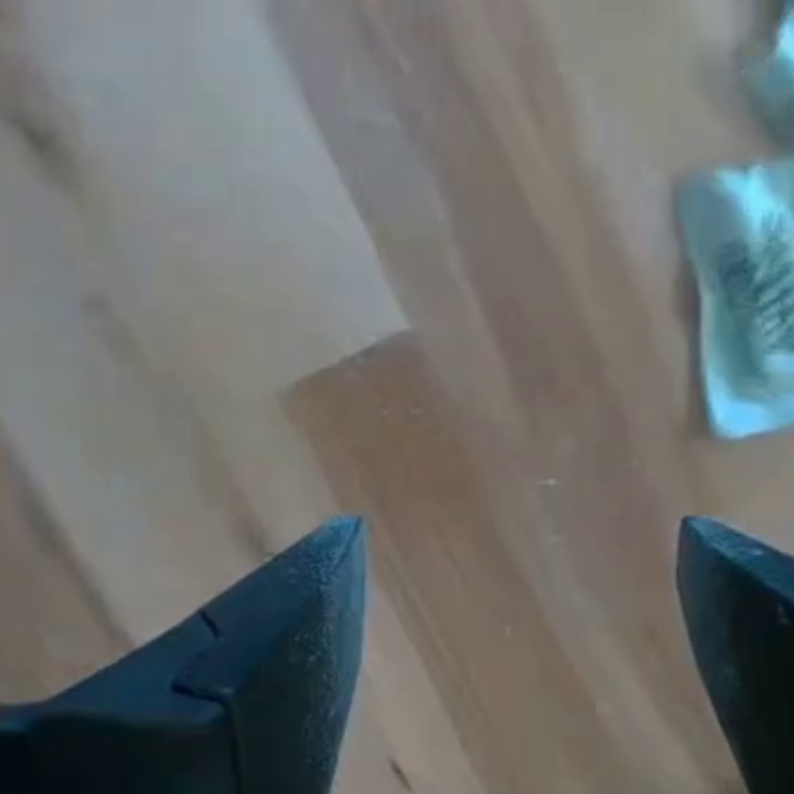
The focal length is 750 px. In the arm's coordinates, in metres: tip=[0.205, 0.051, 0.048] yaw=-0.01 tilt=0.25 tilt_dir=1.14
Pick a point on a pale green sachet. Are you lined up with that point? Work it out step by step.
Pale green sachet: at (774, 360)
Going straight down, the gripper lands at: (476, 460)
Gap right in the picture ≈ 0.071 m
Gap up in the picture ≈ 0.023 m
Picture right, in the arm's axes = (cos(yaw), sin(yaw)) = (cos(-0.01), sin(-0.01)) = (1.000, -0.010)
Picture up, in the arm's axes = (-sin(yaw), cos(yaw)) = (0.010, 1.000)
Move = gap right × picture right + gap up × picture up = 0.071 × (1.000, -0.010) + 0.023 × (0.010, 1.000) = (0.071, 0.022) m
Target = tip + move = (0.205, 0.051) + (0.071, 0.022) = (0.276, 0.073) m
Length of the move = √(0.071² + 0.022²) = 0.074 m
Lined up (within 0.02 m)? 0.074 ≥ 0.02, so no
